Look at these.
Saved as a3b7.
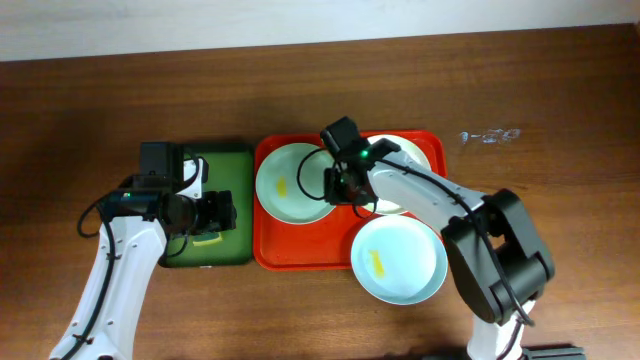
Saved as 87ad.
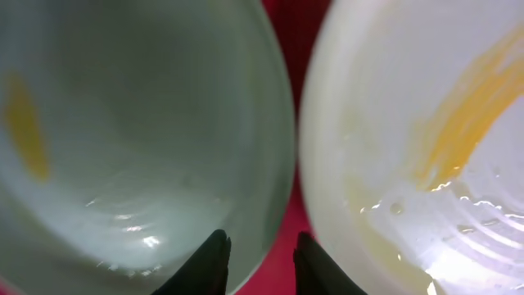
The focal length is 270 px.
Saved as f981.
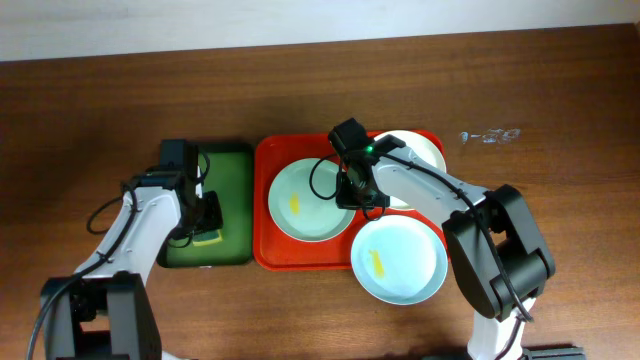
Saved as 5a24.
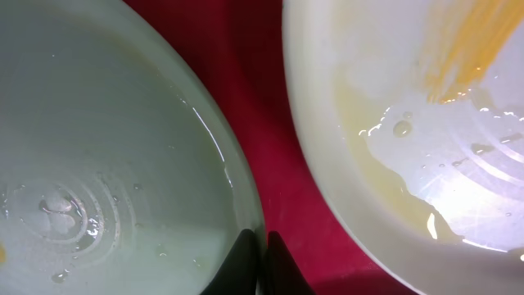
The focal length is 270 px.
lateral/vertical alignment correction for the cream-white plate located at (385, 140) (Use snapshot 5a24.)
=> In the plane perpendicular to the gripper's axis, the tool must move to align with the cream-white plate located at (385, 140) by 4.3 cm to the right and 3.5 cm up.
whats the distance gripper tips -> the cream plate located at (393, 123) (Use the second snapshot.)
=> The distance separating the cream plate located at (393, 123) from the fingertips is 6.9 cm.
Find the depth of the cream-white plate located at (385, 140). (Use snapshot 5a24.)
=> Relative to the camera, the cream-white plate located at (385, 140) sits at a depth of 9.0 cm.
